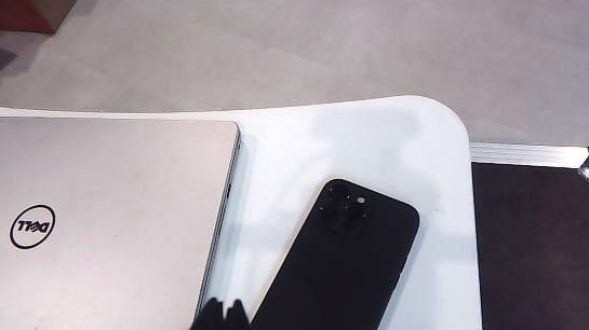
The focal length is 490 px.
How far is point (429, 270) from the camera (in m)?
0.360
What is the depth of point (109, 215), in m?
0.414
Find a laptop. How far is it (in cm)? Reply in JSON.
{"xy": [72, 241], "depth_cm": 40.6}
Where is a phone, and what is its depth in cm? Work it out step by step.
Position in the image: (336, 303)
Edge pixels: (278, 271), (383, 315)
Span in the image = √((383 - 278)² + (315 - 271)²) = 114 px
Physical span ≈ 7.9 cm
Depth = focal length × physical span / span in the image = 490 × 7.9 / 114 = 34.0 cm
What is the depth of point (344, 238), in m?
0.375
